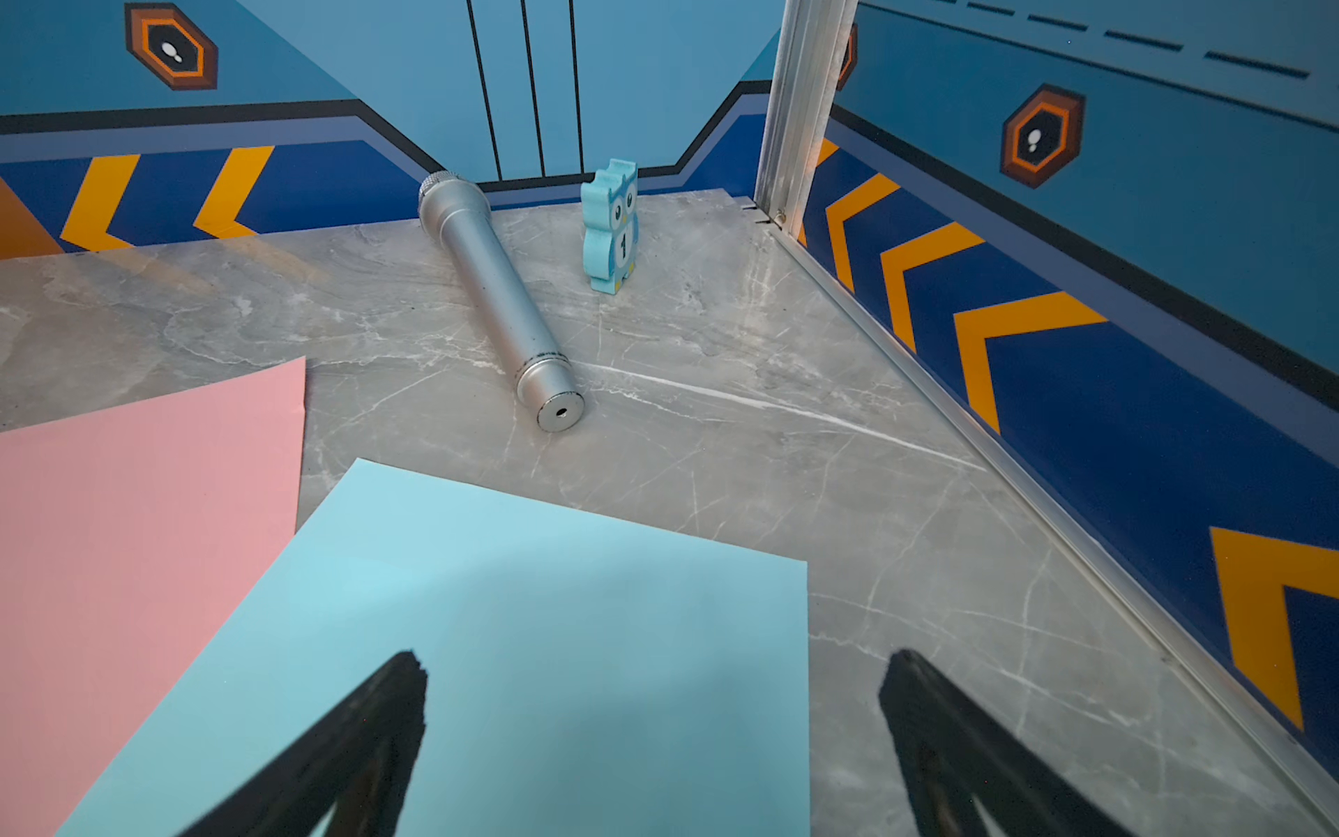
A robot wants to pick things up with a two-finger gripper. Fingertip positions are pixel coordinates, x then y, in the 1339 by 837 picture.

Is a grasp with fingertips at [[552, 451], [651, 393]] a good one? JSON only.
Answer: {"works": false, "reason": "slips"}

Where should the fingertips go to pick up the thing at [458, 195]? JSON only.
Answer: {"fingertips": [[457, 317], [538, 292]]}

